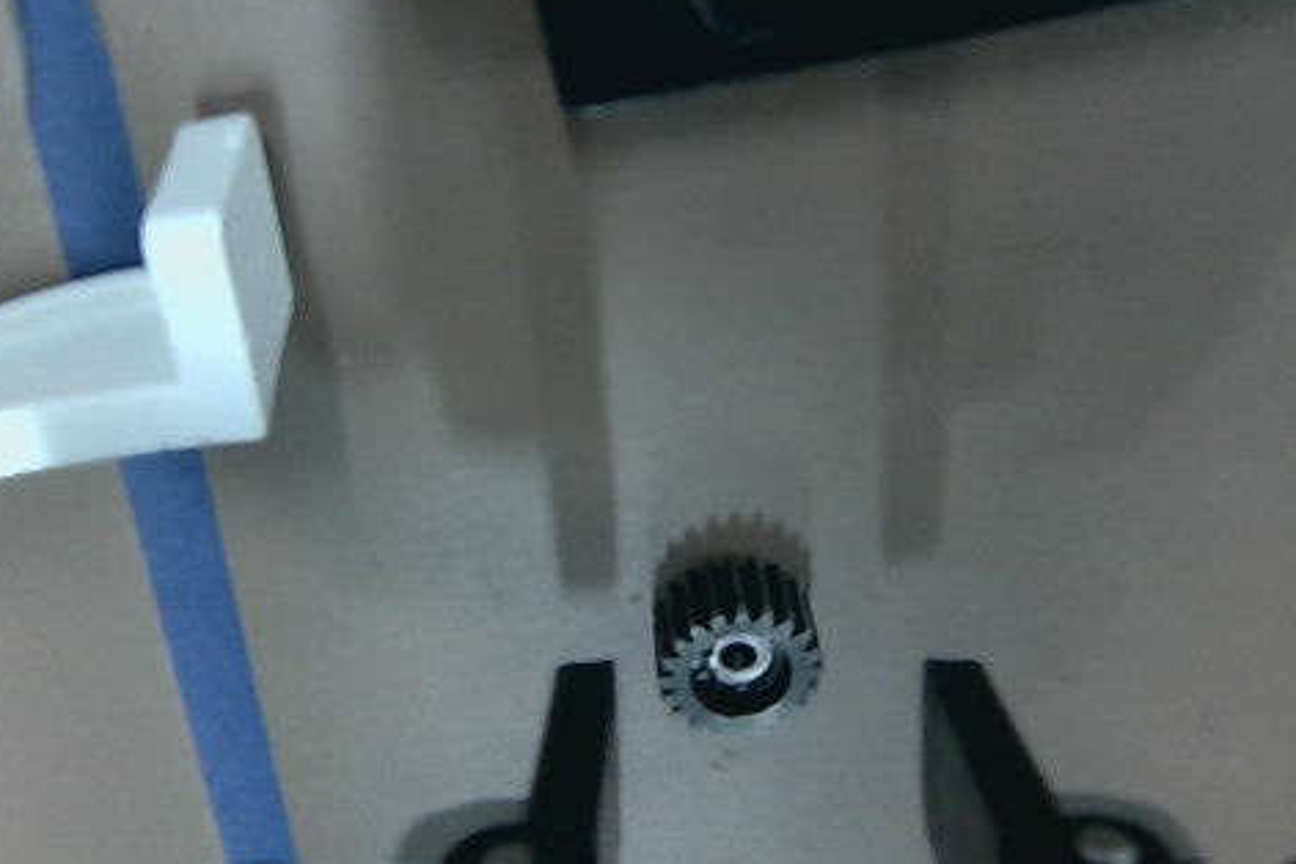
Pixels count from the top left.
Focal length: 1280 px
### The small toothed metal bearing gear seen at <738, 653> — how wide is it in reality?
20 millimeters

